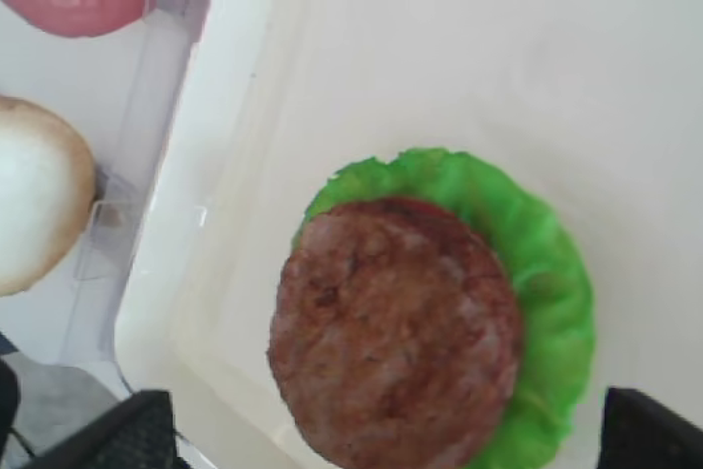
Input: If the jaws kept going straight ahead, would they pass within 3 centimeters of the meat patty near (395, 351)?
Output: yep
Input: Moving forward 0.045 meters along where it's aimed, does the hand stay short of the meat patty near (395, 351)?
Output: yep
